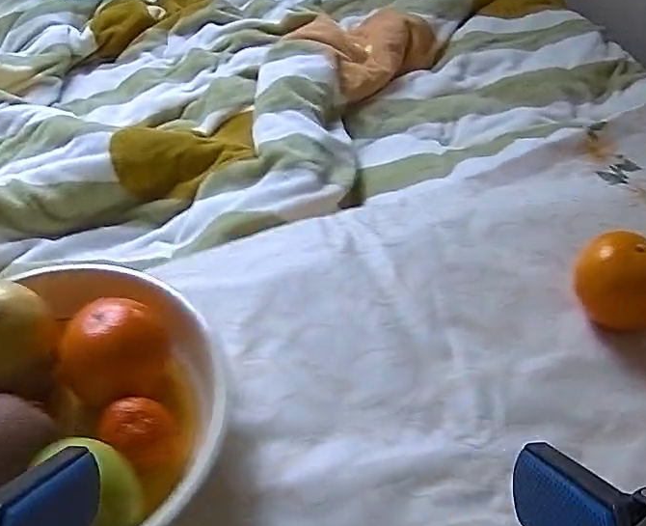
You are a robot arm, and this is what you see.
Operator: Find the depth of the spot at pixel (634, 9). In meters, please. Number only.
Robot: 1.132
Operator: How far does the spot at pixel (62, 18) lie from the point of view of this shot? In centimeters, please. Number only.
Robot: 110.9
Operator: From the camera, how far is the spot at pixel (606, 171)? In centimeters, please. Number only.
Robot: 49.7
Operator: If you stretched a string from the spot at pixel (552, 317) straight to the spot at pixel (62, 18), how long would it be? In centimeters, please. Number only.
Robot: 101.5
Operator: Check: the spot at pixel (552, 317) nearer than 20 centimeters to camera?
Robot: No
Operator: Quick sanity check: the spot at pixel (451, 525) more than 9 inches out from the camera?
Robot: Yes
